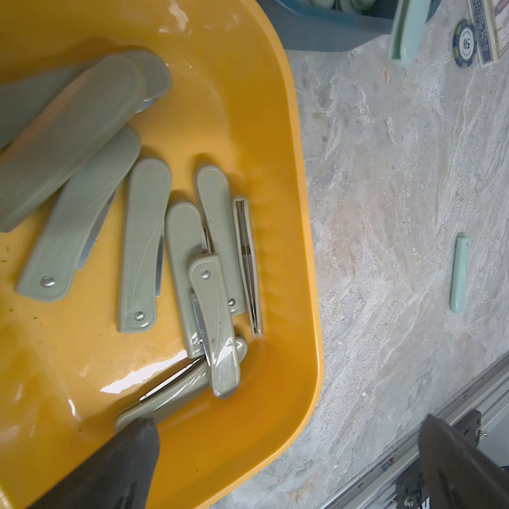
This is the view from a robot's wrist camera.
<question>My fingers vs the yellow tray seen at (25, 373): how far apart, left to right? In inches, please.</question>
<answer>Roughly 5.5in to the left for the yellow tray seen at (25, 373).</answer>
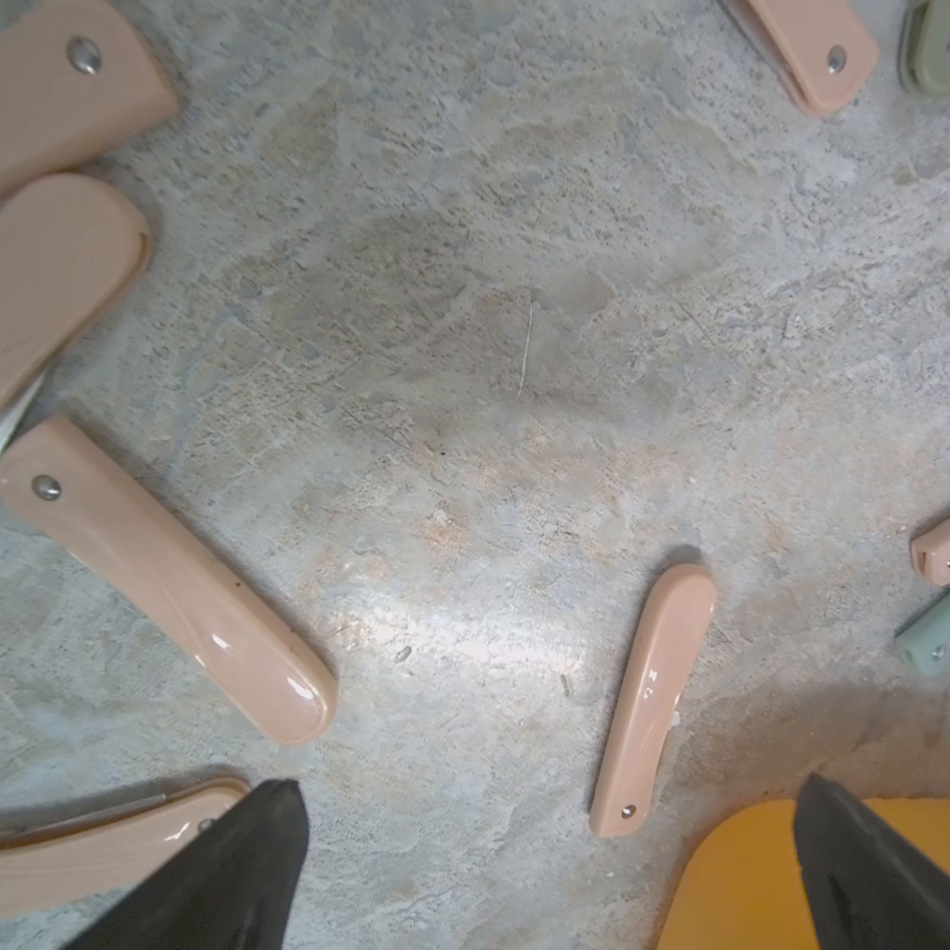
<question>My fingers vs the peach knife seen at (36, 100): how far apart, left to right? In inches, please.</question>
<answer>Roughly 3.9in to the left for the peach knife seen at (36, 100).</answer>
